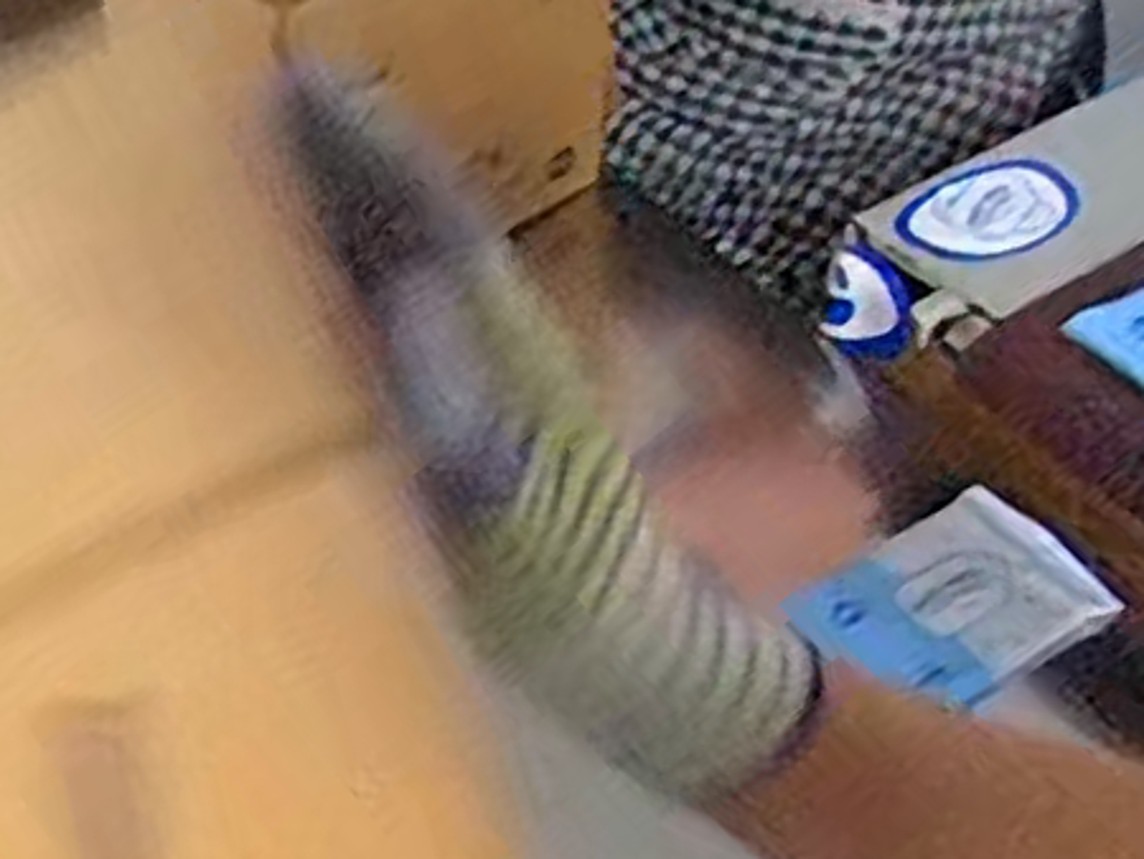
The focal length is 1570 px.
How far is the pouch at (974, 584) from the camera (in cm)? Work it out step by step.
Edge pixels: (824, 654), (1041, 523)
Physical size: about 11.1 cm
Size in pixels = sqrt((1041 - 824)^2 + (654 - 523)^2) = 253 px
Distance from the camera = focal length * physical size / size in pixels = 1570 * 11.1 / 253 = 68.9 cm
